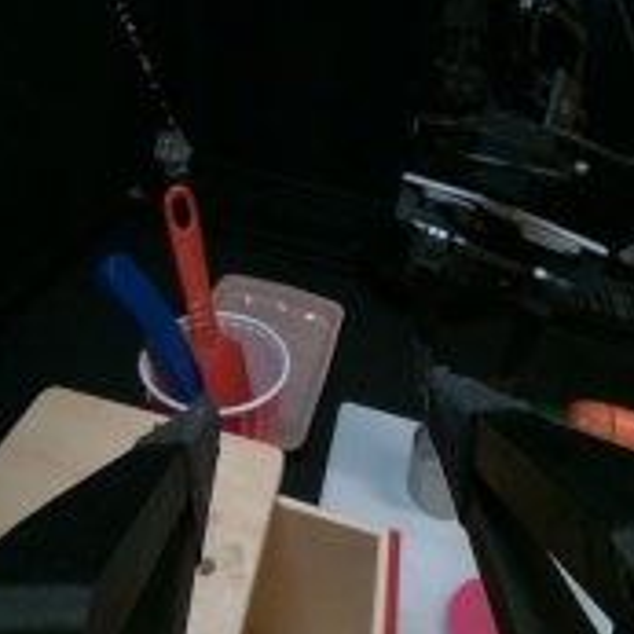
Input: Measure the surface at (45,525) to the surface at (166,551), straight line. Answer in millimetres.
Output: 30
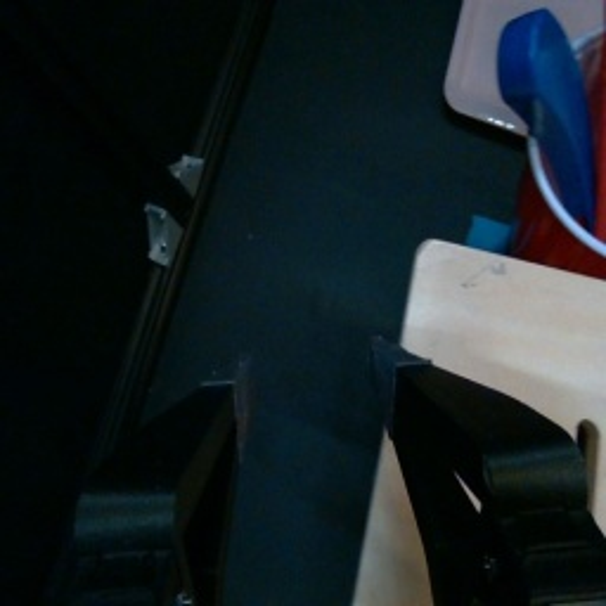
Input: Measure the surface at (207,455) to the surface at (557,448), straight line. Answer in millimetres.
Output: 76
